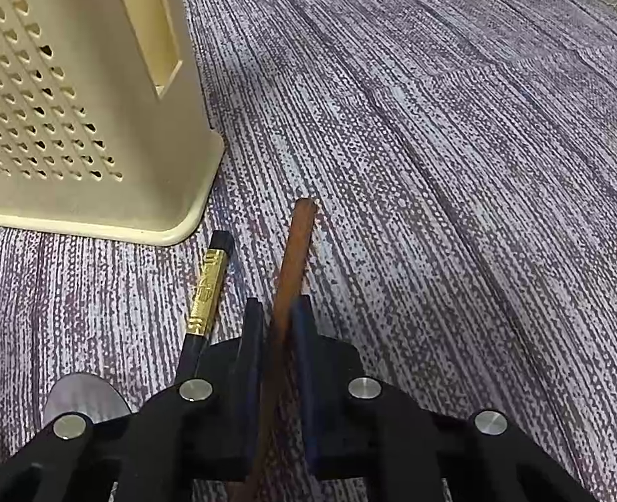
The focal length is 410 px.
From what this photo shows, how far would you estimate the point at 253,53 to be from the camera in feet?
0.717

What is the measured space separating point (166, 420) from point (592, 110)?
23.7 centimetres

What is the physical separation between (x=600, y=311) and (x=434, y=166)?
0.090 meters

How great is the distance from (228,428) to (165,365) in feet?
0.201

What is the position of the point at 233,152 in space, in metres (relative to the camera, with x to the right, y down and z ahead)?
(-0.033, -0.043, 0.174)

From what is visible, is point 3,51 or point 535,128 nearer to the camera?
point 3,51

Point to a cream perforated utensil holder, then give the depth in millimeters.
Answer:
[21,74], 84 millimeters

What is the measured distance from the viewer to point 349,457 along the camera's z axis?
6.8 cm

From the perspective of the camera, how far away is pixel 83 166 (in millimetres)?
119

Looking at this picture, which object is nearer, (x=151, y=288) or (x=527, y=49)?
(x=151, y=288)

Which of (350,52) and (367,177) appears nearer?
(367,177)

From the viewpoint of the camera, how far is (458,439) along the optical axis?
7.1 cm

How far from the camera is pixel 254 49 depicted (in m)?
0.220

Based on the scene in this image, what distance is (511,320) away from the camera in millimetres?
125

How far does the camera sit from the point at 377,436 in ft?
0.226

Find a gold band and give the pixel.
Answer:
(208,302)

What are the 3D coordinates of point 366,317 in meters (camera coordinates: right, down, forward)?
(0.019, 0.022, 0.131)

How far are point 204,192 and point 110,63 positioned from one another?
0.074 metres

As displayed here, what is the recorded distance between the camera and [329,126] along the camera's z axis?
180 millimetres
